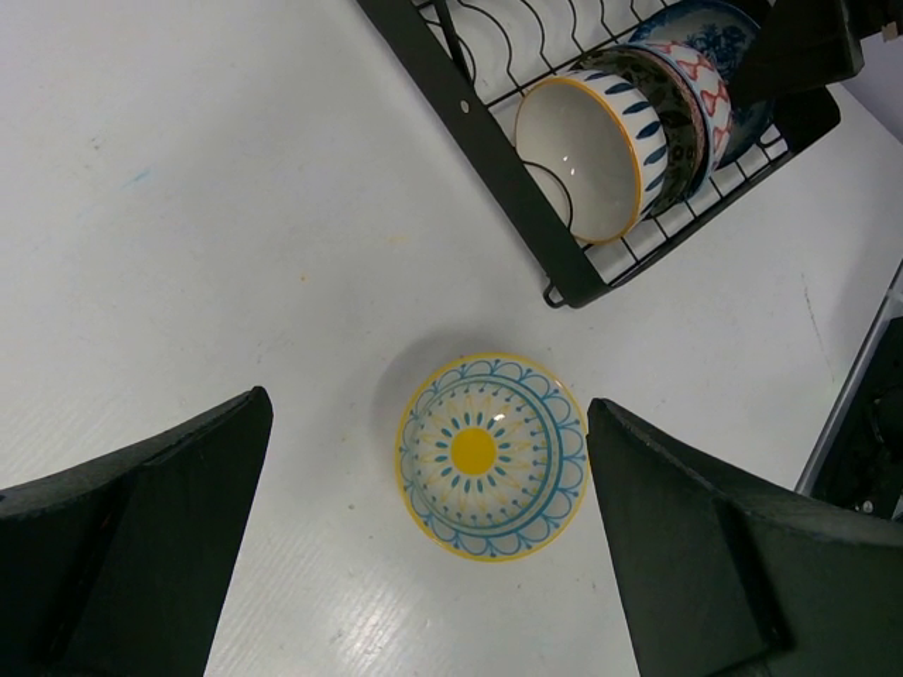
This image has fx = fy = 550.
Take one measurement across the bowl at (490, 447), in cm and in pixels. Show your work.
Real size ≈ 12.0 cm
Edges: (491, 354), (491, 560)
Size in pixels = 560 - 354 = 206 px
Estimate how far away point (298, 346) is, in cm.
36.0
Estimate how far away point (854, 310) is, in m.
0.498
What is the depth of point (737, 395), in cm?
44.6
